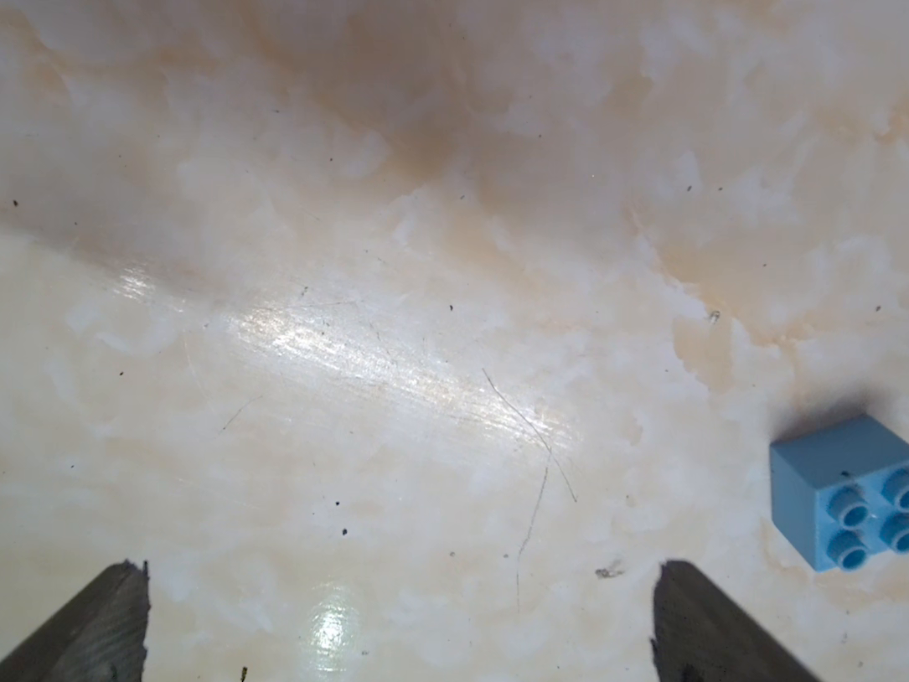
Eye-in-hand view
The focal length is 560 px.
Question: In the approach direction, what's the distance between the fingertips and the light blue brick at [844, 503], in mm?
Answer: It's 50 mm.

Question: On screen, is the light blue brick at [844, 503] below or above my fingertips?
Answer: In the image, the light blue brick at [844, 503] is above the fingertips.

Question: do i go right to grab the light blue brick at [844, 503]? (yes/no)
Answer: Yes

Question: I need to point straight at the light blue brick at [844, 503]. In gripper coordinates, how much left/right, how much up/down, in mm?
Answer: The gripper should go 125 mm right and 32 mm down.

